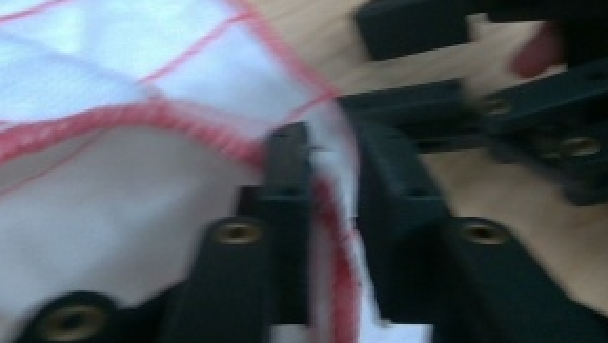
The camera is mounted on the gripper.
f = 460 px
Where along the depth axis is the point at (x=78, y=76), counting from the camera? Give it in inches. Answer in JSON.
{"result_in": 5.7}
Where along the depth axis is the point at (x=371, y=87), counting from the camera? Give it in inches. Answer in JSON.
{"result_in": 7.3}
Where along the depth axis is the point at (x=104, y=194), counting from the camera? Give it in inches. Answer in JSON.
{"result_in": 5.4}
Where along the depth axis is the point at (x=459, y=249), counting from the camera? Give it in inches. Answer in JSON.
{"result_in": 2.7}
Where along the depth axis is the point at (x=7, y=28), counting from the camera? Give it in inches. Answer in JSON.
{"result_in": 6.1}
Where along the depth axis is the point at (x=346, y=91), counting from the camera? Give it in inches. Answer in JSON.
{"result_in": 7.2}
